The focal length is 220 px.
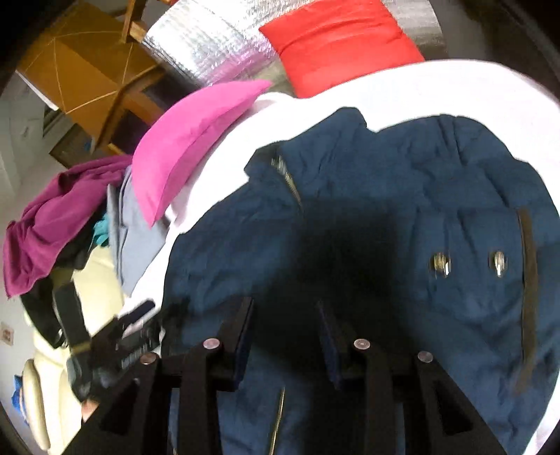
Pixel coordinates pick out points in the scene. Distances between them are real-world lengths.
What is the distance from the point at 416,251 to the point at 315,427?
0.16 metres

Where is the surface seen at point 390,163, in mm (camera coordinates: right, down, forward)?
(102, -79, 177)

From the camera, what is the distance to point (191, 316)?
0.866 ft

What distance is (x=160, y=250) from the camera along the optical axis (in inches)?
21.03

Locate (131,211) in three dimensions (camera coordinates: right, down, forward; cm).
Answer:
(-48.4, -11.0, 55.5)

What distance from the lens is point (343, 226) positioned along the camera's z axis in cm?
19.0

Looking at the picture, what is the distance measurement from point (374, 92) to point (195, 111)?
367 millimetres

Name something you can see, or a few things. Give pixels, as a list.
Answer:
- silver foil sheet (210, 46)

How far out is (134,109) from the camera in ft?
1.84

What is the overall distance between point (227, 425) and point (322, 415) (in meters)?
0.11

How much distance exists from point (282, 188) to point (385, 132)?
0.14 metres

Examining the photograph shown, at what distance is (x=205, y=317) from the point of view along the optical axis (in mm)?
249

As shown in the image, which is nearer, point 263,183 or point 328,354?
point 328,354

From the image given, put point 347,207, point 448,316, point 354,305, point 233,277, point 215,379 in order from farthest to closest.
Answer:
1. point 233,277
2. point 347,207
3. point 354,305
4. point 448,316
5. point 215,379

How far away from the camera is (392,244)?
6.09 inches

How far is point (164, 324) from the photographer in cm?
25.8

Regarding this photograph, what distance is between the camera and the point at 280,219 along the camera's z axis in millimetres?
256

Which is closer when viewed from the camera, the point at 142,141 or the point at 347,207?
the point at 347,207
